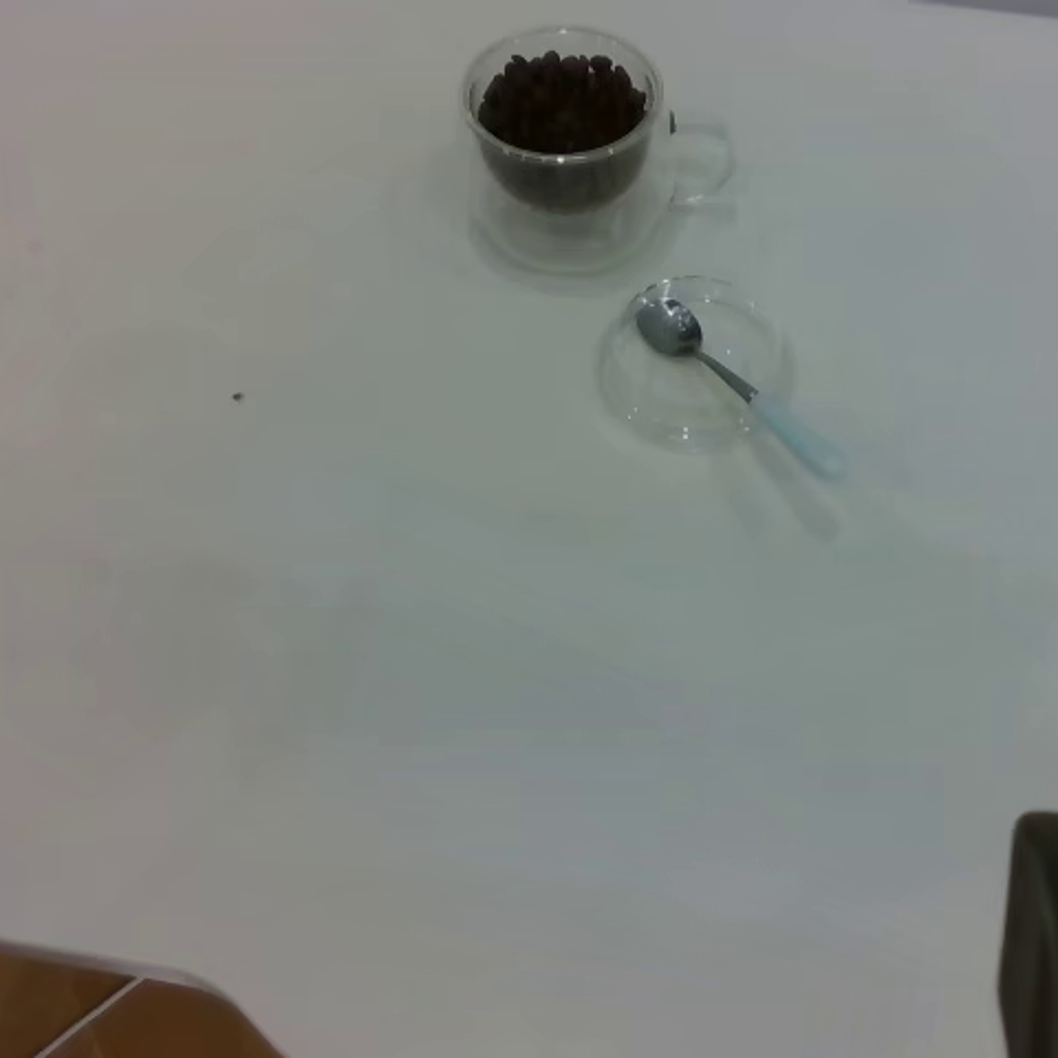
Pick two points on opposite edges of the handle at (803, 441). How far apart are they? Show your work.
Actual size ≈ 5.2 cm
Endpoints: (753, 400), (843, 474)
Apparent size = √((843 - 753)² + (474 - 400)²) = 117 px
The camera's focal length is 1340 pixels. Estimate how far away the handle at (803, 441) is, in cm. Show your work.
Distance = focal length × actual size / apparent size = 1340 × 5.2 / 117 = 59.6 cm
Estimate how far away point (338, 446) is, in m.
0.56
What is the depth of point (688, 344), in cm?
59.5
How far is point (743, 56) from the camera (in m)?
0.70
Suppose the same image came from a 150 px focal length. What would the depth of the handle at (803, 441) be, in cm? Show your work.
Distance = focal length × actual size / apparent size = 150 × 5.2 / 117 = 6.7 cm
